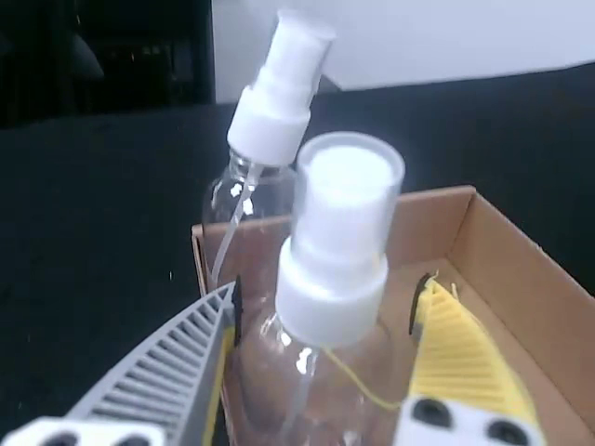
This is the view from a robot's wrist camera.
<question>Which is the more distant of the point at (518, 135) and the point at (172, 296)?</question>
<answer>The point at (518, 135)</answer>
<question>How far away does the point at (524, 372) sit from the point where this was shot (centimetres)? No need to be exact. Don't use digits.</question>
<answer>Twenty-one centimetres</answer>
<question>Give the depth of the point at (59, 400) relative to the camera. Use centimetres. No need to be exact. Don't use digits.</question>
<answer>Nineteen centimetres</answer>
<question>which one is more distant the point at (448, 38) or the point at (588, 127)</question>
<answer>The point at (448, 38)</answer>
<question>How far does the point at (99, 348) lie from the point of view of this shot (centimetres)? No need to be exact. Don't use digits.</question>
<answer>Twenty-one centimetres</answer>
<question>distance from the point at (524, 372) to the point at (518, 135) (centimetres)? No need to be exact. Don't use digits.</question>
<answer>Twenty-eight centimetres</answer>
